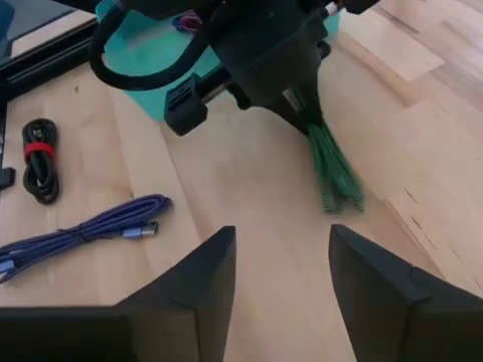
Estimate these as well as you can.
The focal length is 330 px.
1. How much should the claw move across and up or down to aim at the teal bin @ (146, 45)?
Just 15.9 cm to the left and 7.6 cm up.
2. How far off is the teal bin @ (146, 45) from whoever took this picture?
The teal bin @ (146, 45) sits about 44.7 cm away.
